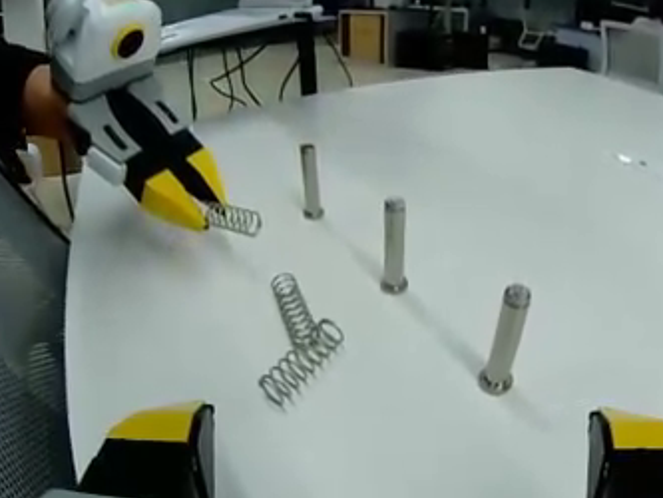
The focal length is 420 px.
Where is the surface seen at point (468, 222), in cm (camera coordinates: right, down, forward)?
(10.7, -2.1, 31.8)

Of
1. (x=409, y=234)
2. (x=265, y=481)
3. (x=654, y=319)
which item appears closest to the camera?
(x=265, y=481)

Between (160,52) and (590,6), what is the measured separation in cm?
482.8

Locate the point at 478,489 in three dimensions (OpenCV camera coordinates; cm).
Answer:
(5.7, 10.0, 14.5)

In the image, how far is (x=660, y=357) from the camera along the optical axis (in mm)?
180

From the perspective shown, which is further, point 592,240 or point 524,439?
point 592,240

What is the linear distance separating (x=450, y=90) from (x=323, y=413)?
2.177 ft

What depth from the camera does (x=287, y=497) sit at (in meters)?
0.152

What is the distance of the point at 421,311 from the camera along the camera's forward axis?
239 mm

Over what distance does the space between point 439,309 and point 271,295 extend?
0.339 ft

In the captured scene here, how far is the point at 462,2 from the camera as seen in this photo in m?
4.548

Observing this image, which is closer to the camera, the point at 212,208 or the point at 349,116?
the point at 212,208

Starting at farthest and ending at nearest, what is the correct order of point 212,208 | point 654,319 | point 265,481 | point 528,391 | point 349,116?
point 349,116, point 212,208, point 654,319, point 528,391, point 265,481

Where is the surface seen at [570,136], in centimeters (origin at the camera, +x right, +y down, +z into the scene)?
(31.5, -15.0, 48.3)

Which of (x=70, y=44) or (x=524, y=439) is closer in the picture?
(x=524, y=439)

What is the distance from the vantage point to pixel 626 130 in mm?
510

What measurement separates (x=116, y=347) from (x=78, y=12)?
0.213 m

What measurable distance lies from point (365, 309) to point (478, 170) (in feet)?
0.761

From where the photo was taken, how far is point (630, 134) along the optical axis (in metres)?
0.497

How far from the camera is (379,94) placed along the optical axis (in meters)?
0.682

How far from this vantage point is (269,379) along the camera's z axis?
0.676ft

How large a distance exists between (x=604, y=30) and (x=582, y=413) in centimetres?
264.7

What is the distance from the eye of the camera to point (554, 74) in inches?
34.69
